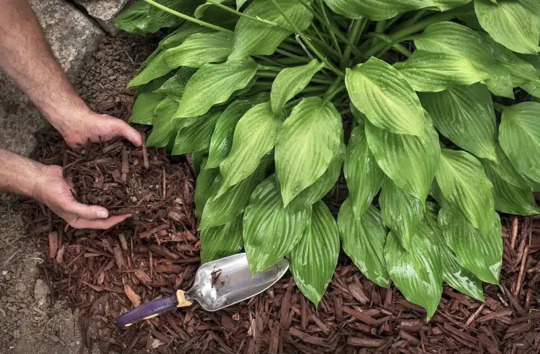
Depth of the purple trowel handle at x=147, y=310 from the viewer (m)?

Approx. 0.814 metres.

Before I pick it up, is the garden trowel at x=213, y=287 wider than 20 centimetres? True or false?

False.

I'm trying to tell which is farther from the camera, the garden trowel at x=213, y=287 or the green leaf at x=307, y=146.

The garden trowel.

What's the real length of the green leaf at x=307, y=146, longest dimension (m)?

Approx. 0.157 metres.

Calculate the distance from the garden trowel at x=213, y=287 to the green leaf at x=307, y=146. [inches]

Approx. 11.7 inches.

